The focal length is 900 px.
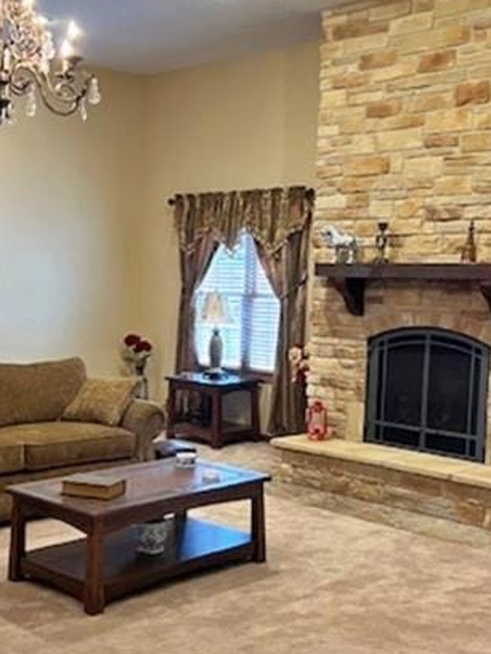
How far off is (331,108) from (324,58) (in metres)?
0.34

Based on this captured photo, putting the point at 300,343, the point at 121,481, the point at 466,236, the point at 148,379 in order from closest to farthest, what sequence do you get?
the point at 121,481 < the point at 466,236 < the point at 300,343 < the point at 148,379

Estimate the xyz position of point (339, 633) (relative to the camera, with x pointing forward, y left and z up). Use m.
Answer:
(3.51, -0.37, -1.22)

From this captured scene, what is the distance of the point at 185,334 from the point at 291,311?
4.05 ft

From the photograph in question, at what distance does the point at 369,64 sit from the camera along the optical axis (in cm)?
601

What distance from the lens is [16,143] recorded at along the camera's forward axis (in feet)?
24.1

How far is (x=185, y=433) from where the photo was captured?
748 centimetres

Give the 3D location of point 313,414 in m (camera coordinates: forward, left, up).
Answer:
(6.20, -0.47, -0.60)

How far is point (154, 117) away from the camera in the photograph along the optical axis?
8277mm

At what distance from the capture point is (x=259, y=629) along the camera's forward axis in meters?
3.53

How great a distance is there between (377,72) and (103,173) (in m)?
2.96

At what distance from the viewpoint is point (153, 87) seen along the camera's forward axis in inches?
327

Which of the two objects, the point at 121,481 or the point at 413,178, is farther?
the point at 413,178

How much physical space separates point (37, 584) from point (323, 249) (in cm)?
322

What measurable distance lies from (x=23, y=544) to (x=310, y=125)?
4205 mm

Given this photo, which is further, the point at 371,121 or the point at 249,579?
the point at 371,121

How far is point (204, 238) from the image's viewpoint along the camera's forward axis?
7811 millimetres

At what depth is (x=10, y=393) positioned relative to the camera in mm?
5606

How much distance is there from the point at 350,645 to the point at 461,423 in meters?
2.49

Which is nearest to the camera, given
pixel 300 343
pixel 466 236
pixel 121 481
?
pixel 121 481

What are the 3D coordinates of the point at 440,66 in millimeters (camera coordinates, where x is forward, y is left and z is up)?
(5650, -1179, 1573)

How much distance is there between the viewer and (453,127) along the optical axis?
5.61m

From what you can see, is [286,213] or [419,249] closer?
[419,249]
